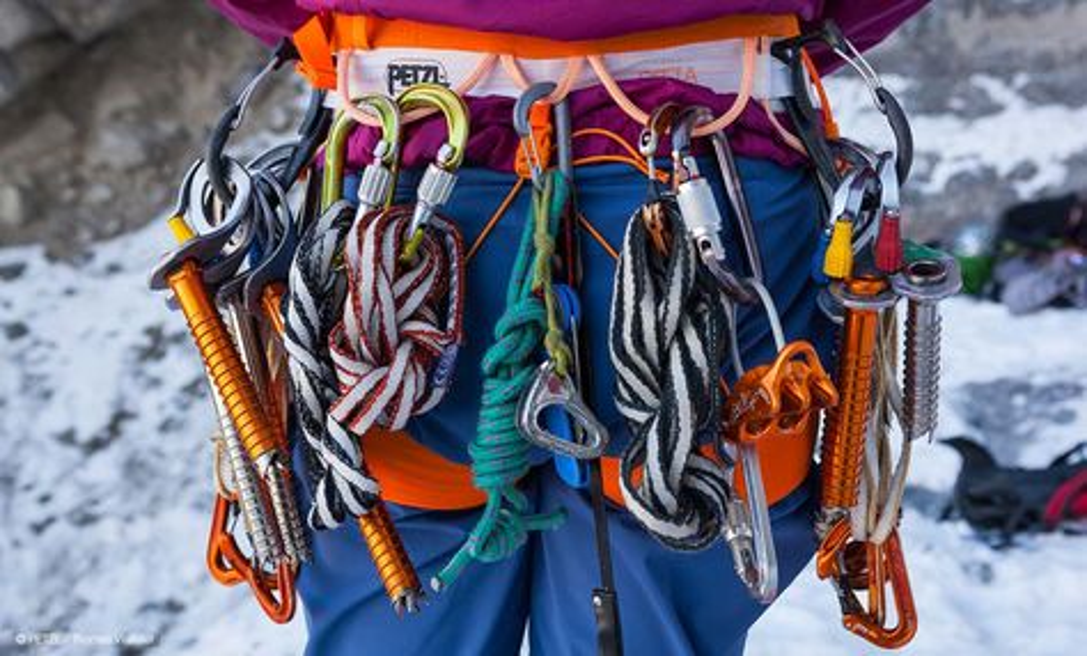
The depth of the metal clip seen at (x=702, y=207) is 43.3 in.
Going straight from the rope seen at (x=505, y=397) to the metal clip seen at (x=702, y=207) covers 6.7 in.
Along the camera's viewing axis, the rope seen at (x=505, y=397) is 44.1 in out.
The locking carabiner seen at (x=443, y=159) lies at roughly 44.1 in from the camera.
The spot at (x=439, y=28) sits 45.5 in from the camera.
The image puts the spot at (x=856, y=397) at a depth of 46.9 in.
